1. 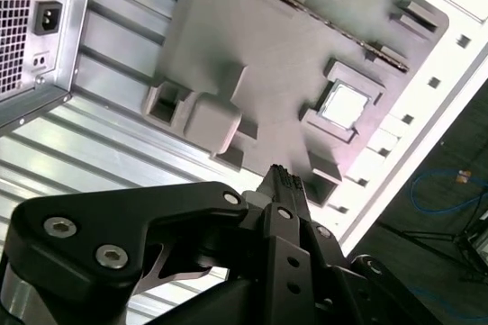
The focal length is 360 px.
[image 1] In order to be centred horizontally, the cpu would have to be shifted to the left.
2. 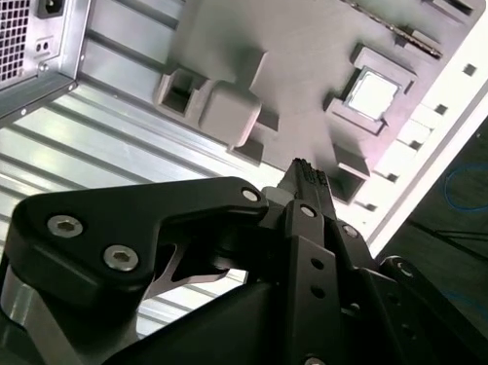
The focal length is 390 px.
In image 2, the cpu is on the right.
